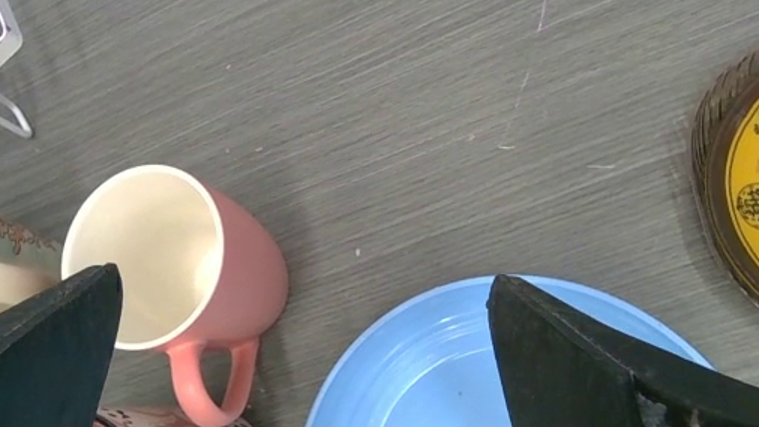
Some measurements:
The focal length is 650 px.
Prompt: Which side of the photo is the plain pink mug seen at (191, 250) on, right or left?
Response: left

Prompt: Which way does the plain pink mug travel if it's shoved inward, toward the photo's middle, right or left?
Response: right

